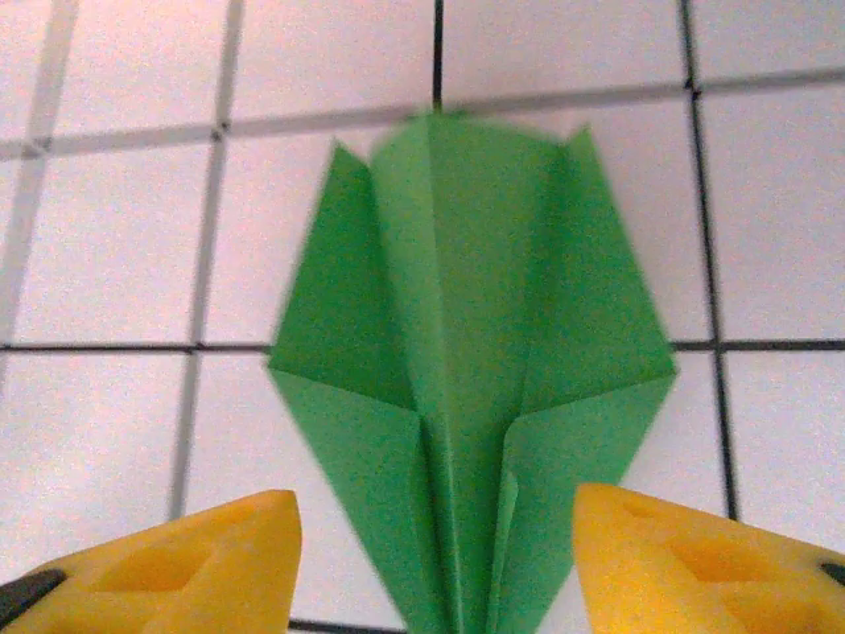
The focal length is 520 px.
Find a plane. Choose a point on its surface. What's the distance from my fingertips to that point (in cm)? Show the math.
Where the fingertips would meet: pixel (433, 515), depth: about 9.3 cm
Plane: pixel (465, 357), depth: about 16.7 cm
Forward = object depth - fingertip depth = 16.7 - 9.3 = 7.4 cm
Right of the fingertips: about 1.2 cm
Down from the fingertips: about -2.3 cm
Distance = sqrt(forward^2 + right^2 + down^2) = sqrt(7.4^2 + 1.2^2 + (-2.3)^2) = 7.8 cm
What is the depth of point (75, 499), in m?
0.212
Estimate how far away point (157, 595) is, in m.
0.060
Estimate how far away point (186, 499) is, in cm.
20.3
